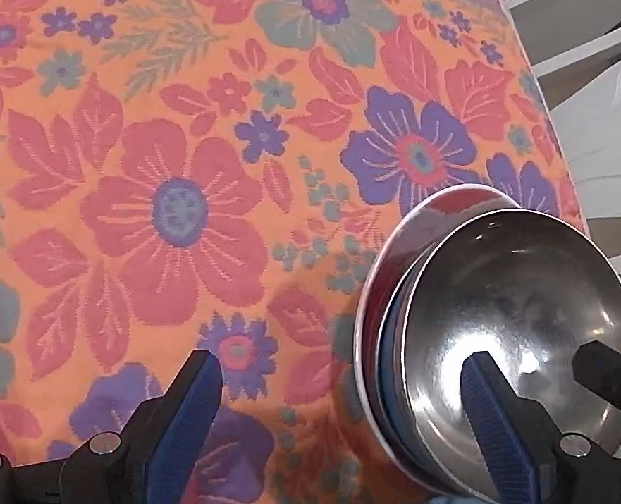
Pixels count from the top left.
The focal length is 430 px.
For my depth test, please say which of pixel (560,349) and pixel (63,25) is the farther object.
Pixel (63,25).
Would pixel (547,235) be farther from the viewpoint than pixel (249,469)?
No.
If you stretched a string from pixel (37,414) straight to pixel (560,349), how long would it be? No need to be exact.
24 centimeters.
